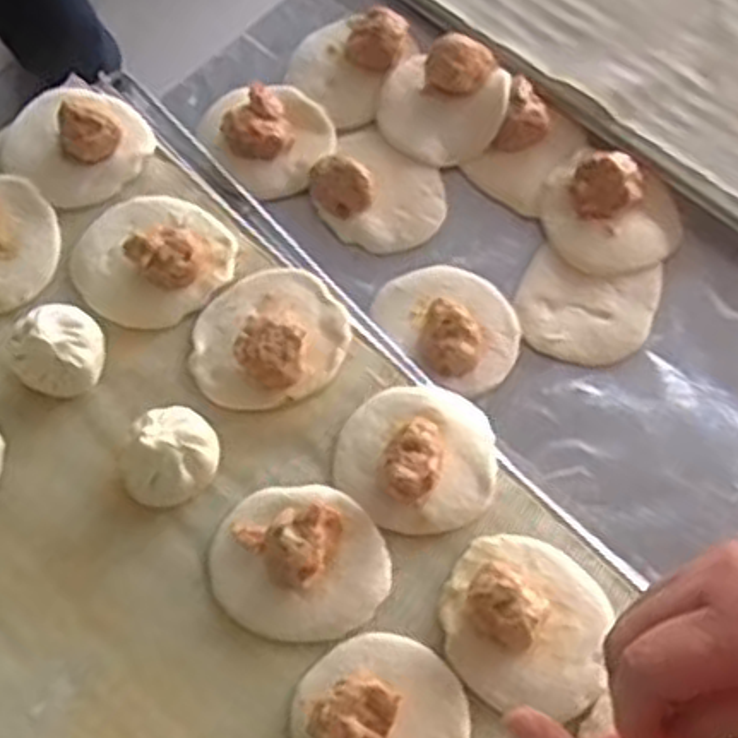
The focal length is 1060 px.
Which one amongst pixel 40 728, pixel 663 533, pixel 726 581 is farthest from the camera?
pixel 663 533

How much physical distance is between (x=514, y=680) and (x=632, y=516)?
0.448ft

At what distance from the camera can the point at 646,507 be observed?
0.643 m

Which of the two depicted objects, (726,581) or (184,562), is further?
(184,562)

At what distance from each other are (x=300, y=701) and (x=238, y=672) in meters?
0.036

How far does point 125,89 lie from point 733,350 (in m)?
0.451

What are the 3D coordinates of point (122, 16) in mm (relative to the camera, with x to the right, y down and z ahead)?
(-459, -656, 1959)

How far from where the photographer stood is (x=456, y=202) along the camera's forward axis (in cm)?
72.7

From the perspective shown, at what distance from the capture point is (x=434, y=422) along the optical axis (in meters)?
0.605

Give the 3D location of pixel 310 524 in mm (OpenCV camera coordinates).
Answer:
(-32, 84, 569)

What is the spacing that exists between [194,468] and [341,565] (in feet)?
0.321

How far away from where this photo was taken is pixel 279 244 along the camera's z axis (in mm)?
684

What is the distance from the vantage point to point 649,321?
686mm

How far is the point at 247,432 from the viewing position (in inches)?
24.41

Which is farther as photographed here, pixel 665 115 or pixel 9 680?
pixel 665 115

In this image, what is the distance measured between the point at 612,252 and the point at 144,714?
0.408m

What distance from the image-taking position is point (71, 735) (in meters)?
0.554

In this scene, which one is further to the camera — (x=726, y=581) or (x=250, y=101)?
(x=250, y=101)

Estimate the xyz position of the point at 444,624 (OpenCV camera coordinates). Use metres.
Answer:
(0.040, 0.137, 0.565)

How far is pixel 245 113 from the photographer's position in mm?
709

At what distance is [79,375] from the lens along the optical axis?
605 millimetres

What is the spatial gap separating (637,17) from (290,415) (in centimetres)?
39.6

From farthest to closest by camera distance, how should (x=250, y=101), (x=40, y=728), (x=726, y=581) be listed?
1. (x=250, y=101)
2. (x=40, y=728)
3. (x=726, y=581)
